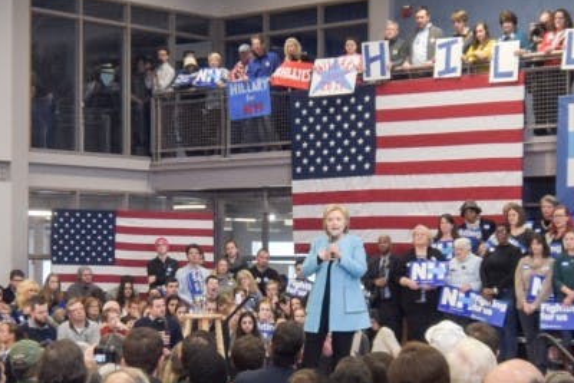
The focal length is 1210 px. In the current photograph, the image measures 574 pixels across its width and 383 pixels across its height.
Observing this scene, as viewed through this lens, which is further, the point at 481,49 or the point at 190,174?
the point at 190,174

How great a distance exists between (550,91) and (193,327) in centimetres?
533

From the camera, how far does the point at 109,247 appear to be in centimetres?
1987

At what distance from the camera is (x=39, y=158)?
20.3 m

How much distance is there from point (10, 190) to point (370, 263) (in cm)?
745

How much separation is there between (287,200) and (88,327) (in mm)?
7725

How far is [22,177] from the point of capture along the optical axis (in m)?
20.0

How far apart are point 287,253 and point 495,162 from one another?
20.4ft

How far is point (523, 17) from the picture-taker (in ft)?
59.8

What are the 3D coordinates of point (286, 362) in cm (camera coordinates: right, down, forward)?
(0, 88, 621)

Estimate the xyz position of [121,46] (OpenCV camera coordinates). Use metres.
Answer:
(-2.87, -2.51, 21.90)

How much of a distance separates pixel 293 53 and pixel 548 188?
448 centimetres

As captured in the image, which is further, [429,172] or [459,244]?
[429,172]

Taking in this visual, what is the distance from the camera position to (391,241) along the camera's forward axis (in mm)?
15721

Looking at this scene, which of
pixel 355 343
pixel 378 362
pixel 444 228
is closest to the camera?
pixel 378 362

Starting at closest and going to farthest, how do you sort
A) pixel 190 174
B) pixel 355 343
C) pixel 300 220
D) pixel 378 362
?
1. pixel 378 362
2. pixel 355 343
3. pixel 300 220
4. pixel 190 174

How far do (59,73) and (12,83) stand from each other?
1.25 m

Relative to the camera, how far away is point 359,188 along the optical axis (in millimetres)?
16754

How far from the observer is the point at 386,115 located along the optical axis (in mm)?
16400

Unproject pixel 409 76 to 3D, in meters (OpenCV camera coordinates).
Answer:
(1.66, -1.55, 16.51)

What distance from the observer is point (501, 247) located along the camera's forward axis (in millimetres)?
12994

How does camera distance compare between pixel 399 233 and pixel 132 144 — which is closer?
pixel 399 233

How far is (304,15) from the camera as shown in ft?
71.3
